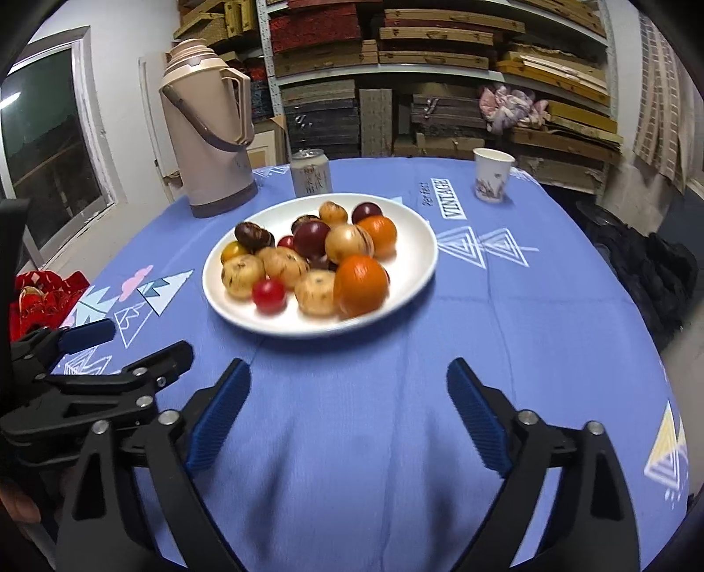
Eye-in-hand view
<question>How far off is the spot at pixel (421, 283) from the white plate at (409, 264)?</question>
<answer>6.5 cm</answer>
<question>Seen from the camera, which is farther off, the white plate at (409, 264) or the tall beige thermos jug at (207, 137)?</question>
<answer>The tall beige thermos jug</answer>
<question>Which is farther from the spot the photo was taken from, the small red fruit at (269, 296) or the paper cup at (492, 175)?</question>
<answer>The paper cup</answer>
